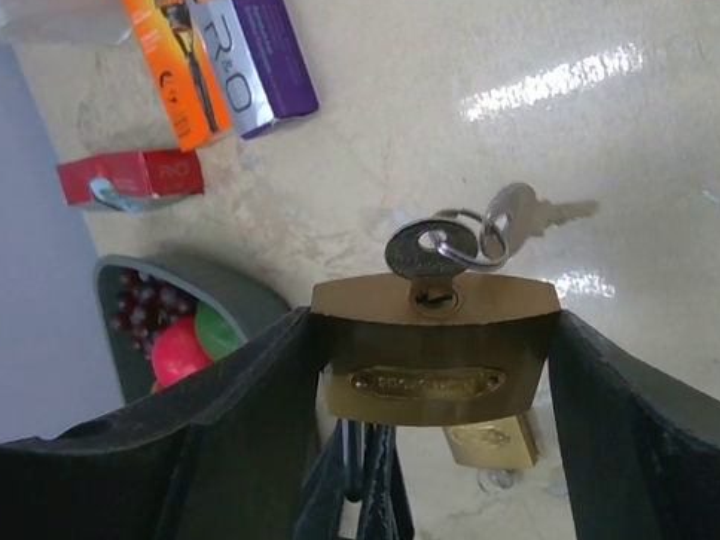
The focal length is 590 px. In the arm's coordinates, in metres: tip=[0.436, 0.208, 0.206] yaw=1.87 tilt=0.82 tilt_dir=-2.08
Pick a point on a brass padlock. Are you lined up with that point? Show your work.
Brass padlock: pixel (436, 347)
Going straight down, the gripper lands at: (434, 321)
Gap right in the image ≈ 0.010 m
Gap up in the image ≈ 0.001 m
Image right, in the arm's axes = (cos(yaw), sin(yaw)) = (cos(1.87), sin(1.87)) = (-0.295, 0.956)
Image up, in the arm's axes = (-sin(yaw), cos(yaw)) = (-0.956, -0.295)
Move = gap right × image right + gap up × image up = 0.010 × (-0.295, 0.956) + 0.001 × (-0.956, -0.295) = (-0.004, 0.009) m
New position = tip + move = (0.436, 0.208) + (-0.004, 0.009) = (0.432, 0.217) m
Length of the move = √((-0.004)² + 0.009²) = 0.010 m
Lined up (within 0.02 m)? 0.010 < 0.02, so yes
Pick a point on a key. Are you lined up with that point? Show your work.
Key: pixel (427, 244)
Going straight down, the gripper lands at: (434, 321)
Gap right in the image ≈ 0.004 m
Gap up in the image ≈ 0.024 m
Image right, in the arm's axes = (cos(yaw), sin(yaw)) = (cos(1.87), sin(1.87)) = (-0.295, 0.956)
Image up, in the arm's axes = (-sin(yaw), cos(yaw)) = (-0.956, -0.295)
Move = gap right × image right + gap up × image up = 0.004 × (-0.295, 0.956) + 0.024 × (-0.956, -0.295) = (-0.024, -0.003) m
New position = tip + move = (0.436, 0.208) + (-0.024, -0.003) = (0.412, 0.205) m
Length of the move = √((-0.024)² + (-0.003)²) = 0.024 m
Lined up (within 0.02 m)? 0.024 ≥ 0.02, so no
